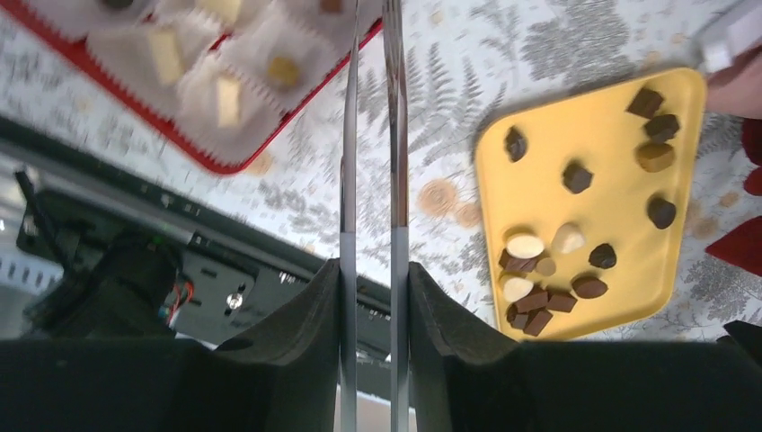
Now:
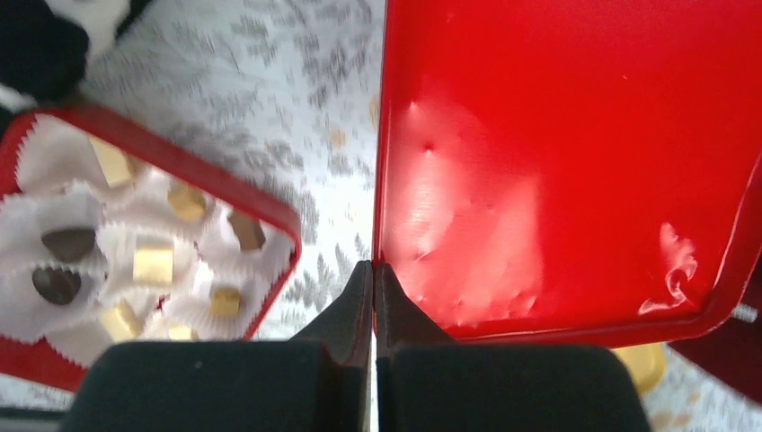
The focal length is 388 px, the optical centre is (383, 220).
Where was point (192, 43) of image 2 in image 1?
out of view
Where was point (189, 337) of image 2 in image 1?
[234, 98]
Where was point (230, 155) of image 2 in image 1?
out of view
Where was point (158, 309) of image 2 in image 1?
[213, 50]
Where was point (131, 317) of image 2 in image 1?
[181, 52]
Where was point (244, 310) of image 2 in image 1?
[301, 85]
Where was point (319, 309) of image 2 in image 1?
[371, 119]
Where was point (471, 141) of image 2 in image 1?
out of view
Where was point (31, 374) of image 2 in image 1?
[72, 62]
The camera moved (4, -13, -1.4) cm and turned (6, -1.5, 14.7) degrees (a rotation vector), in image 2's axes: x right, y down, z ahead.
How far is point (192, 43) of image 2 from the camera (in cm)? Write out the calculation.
In image 1: out of view, so can't triangulate
Depth by eye ≈ 26.9 cm
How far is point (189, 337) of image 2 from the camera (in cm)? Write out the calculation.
In image 1: (234, 98)
Lens distortion: small
Corrected for the turn = (234, 98) rotated by (-6, 1.5, -14.7) degrees = (228, 181)
Disparity in y = 181 - 337 = -156 px
Pixels from centre = 181 - 220 = -39 px
Depth = (focal length × move down - pixels from centre × move ahead) / disparity = (388 × (-13) - (-39) × (-1.4)) / (-156) = (-5044 - 54.6) / (-156) = -5098.6 / (-156) = 32.7 cm
